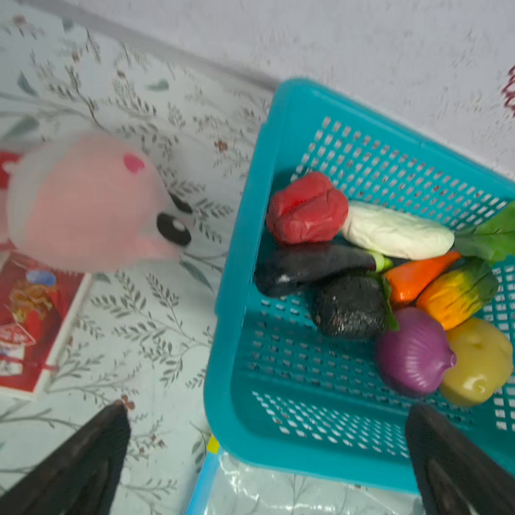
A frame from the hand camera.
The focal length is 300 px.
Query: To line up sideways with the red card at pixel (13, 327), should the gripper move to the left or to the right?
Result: left
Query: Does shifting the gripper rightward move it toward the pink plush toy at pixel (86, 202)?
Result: no
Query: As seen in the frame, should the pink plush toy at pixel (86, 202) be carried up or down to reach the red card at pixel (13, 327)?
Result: down
